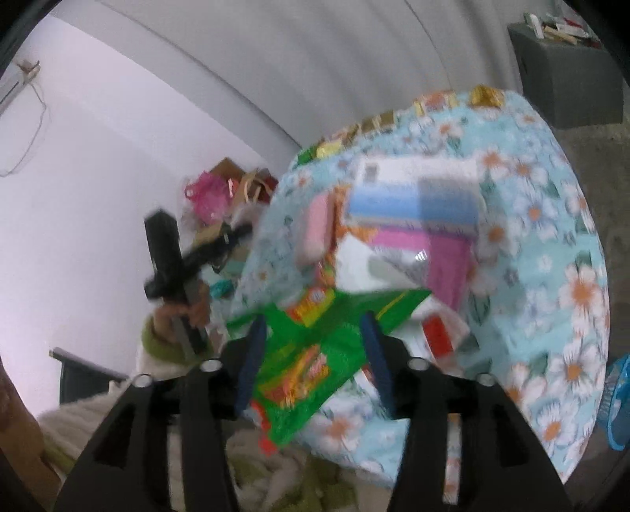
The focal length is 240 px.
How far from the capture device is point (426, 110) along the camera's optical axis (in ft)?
1.102

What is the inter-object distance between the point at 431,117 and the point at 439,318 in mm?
316

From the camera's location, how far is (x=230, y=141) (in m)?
1.050

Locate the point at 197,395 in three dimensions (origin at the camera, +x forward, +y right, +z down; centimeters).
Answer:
(6.3, -3.7, 4.3)

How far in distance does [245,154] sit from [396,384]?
126.2 cm

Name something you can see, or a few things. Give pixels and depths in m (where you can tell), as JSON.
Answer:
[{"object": "pink box", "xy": [417, 252], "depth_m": 0.215}, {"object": "green wrapper", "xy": [310, 355]}]

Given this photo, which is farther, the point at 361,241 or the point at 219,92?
the point at 219,92

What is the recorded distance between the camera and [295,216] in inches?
17.27

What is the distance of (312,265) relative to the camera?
13.91 inches

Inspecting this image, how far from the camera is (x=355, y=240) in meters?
0.259

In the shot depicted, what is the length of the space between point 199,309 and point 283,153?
1.132m

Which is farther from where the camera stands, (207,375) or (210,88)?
(210,88)

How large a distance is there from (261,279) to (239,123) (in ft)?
3.182

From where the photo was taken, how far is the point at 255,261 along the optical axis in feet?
1.531

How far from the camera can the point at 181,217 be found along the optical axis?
131.8 centimetres

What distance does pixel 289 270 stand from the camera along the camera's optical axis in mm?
388

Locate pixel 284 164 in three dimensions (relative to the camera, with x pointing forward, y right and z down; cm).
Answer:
(125.0, -15.3, -52.5)

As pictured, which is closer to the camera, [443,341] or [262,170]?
[443,341]
